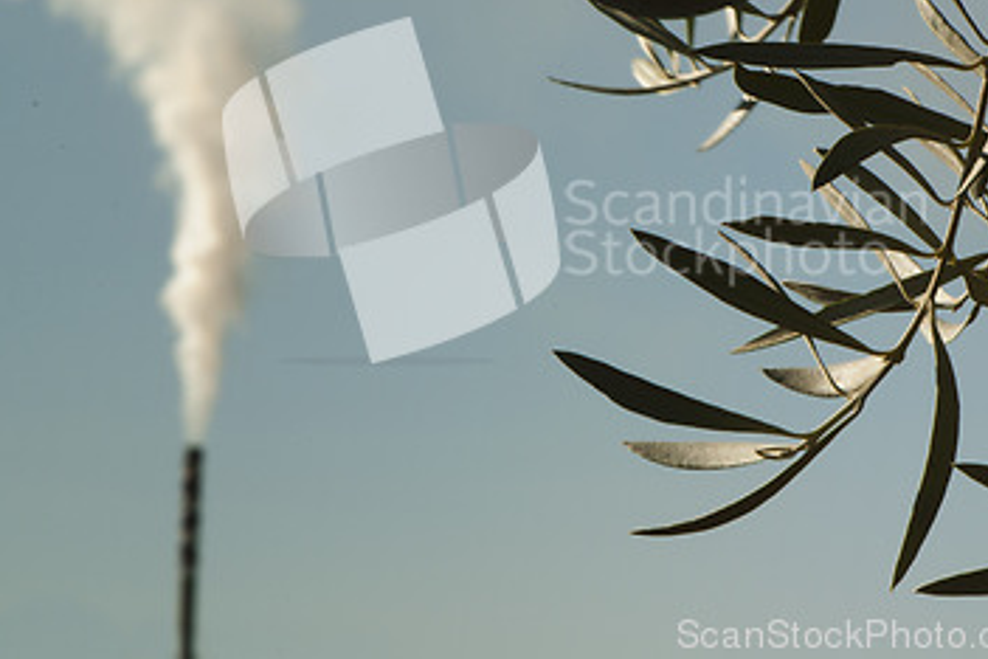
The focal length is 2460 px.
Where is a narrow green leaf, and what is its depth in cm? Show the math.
Position in the image: (820, 54)
Edges: (699, 52), (961, 66)
Size in pixels = √((961 - 699)² + (66 - 52)²) = 262 px
True size ≈ 5.7 cm
Distance = focal length · true size / size in pixels = 2460 · 5.7 / 262 = 53.5 cm
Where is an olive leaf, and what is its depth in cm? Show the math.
Position in the image: (933, 463)
Edges: (896, 584), (941, 339)
Size in pixels = √((941 - 896)² + (584 - 339)²) = 249 px
True size ≈ 5.5 cm
Distance = focal length · true size / size in pixels = 2460 · 5.5 / 249 = 54.3 cm
